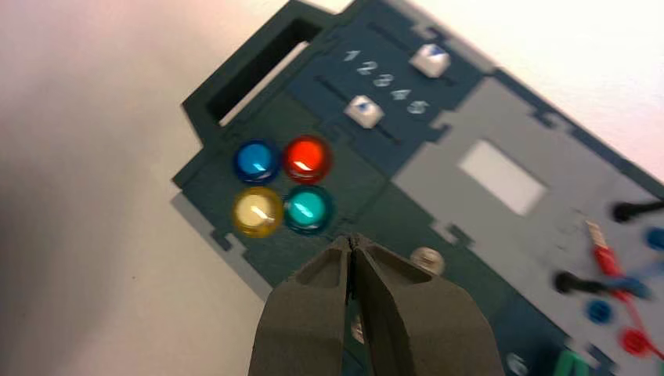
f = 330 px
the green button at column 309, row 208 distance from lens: 21 centimeters
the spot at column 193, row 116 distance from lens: 23 centimeters
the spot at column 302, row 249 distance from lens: 21 centimeters
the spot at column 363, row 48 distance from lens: 23 centimeters
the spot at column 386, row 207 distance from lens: 21 centimeters
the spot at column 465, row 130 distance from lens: 22 centimeters
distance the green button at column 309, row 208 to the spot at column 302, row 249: 3 centimeters
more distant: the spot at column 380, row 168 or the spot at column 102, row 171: the spot at column 102, row 171
